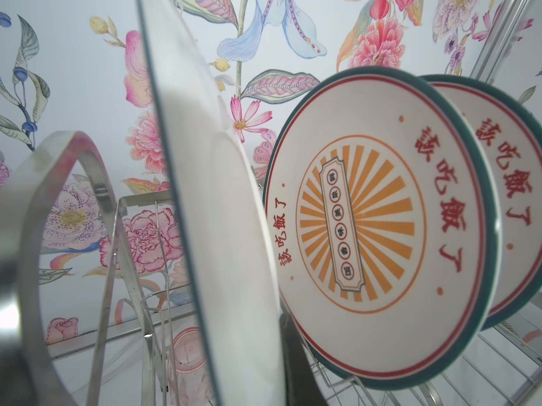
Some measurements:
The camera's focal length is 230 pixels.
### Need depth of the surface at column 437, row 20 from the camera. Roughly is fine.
It's about 45 centimetres away.

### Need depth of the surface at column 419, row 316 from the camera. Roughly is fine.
It's about 12 centimetres away.

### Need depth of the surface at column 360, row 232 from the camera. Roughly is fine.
It's about 17 centimetres away.

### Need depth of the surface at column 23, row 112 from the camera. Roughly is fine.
It's about 28 centimetres away.

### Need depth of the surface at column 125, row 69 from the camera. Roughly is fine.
It's about 30 centimetres away.

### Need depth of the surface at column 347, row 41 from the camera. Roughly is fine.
It's about 40 centimetres away.

